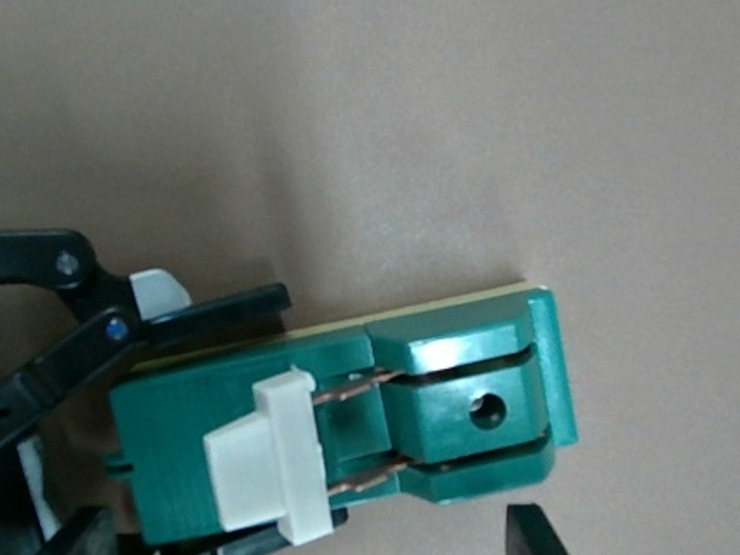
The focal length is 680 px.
camera to point (531,183) distance pls
Use a full sentence.
Point (531,183) lies at roughly 0.205 metres from the camera.
Distance of point (483,481) from the lens? Use a full sentence.
Seen from the camera, point (483,481) lies at a depth of 0.161 metres.
Between point (164,66) and point (533,514), which is further from where the shot was taken? Use a full sentence.
Of point (533,514) and point (164,66), the one with the larger depth is point (164,66).
camera to point (361,141) distance pls
Use a full sentence.
The z-distance from the camera to point (361,141) is 0.199 metres.
Looking at this photo, what's the depth of point (723,310)? Use a full sentence.
From where the picture was taken, point (723,310) is about 0.214 metres away.
Range to point (608,399)? Use a full sentence.
The distance from the camera to point (608,399) comes out to 0.212 metres.
